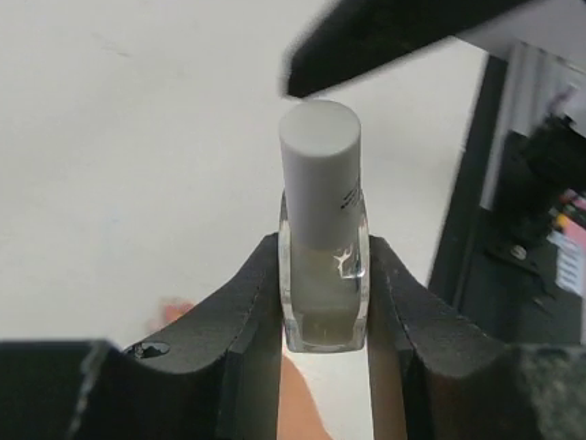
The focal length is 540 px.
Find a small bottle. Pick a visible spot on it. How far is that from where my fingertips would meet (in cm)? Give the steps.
Where the fingertips would meet: at (326, 248), depth ≈ 14.9 cm
Small bottle: at (323, 192), depth ≈ 10.5 cm
Ahead = object depth - fingertip depth = 10.5 - 14.9 = -4.4 cm
Right of the fingertips ≈ 0.0 cm
Down from the fingertips ≈ -1.6 cm
Total distance = √(ahead² + right² + down²) = √((-4.4)² + 0.0² + (-1.6)²) = 4.7 cm
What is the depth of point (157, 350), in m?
0.075
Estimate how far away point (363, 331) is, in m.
0.128
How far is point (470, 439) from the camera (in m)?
0.051
